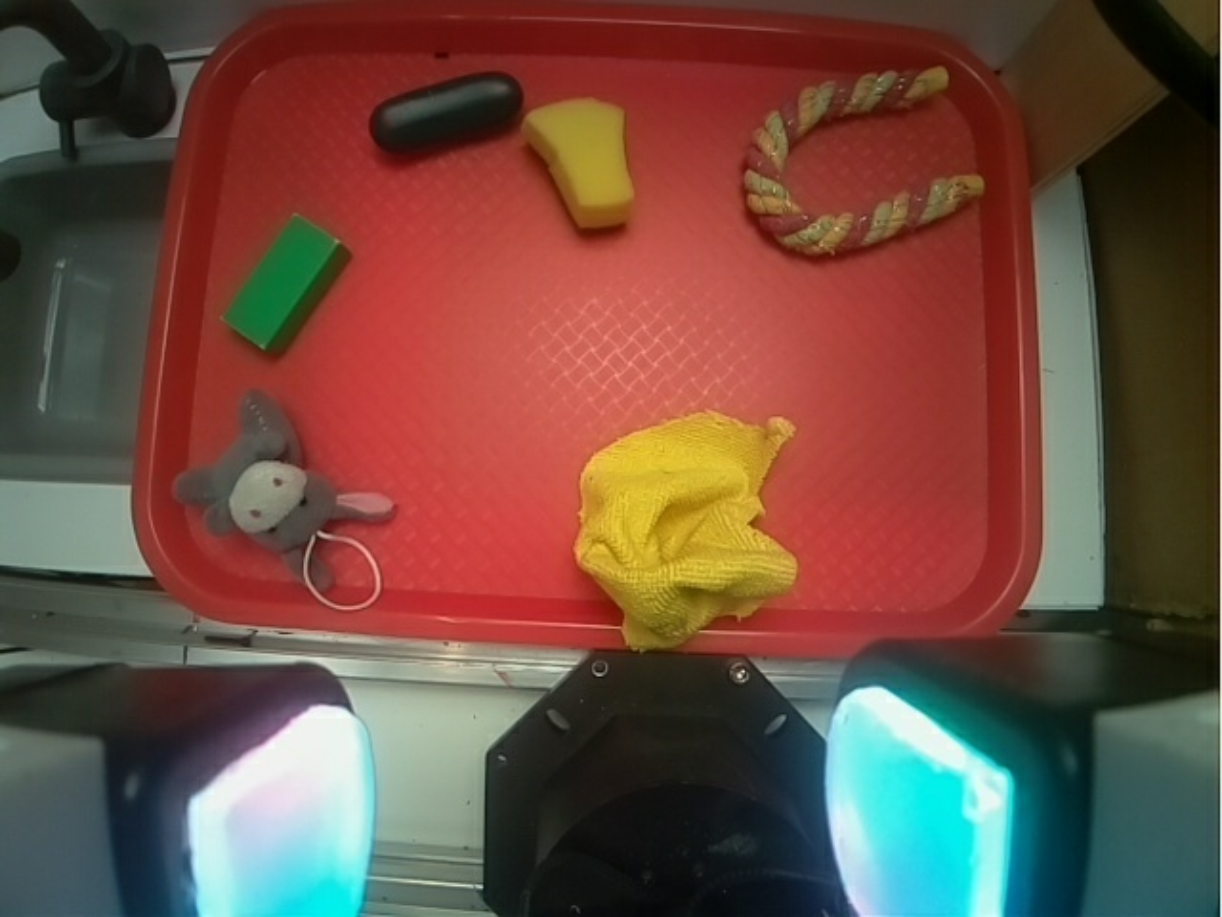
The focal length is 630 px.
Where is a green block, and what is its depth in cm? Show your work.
Position in the image: (285, 281)
Endpoints: (248, 340), (323, 232)
Span in pixels = √((323 - 248)² + (340 - 232)²) = 131 px
Actual span ≈ 6.2 cm
Depth = focal length · actual span / span in pixels = 630 · 6.2 / 131 = 29.8 cm
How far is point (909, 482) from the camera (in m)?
0.29
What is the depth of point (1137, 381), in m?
0.27
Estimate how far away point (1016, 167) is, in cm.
28.4
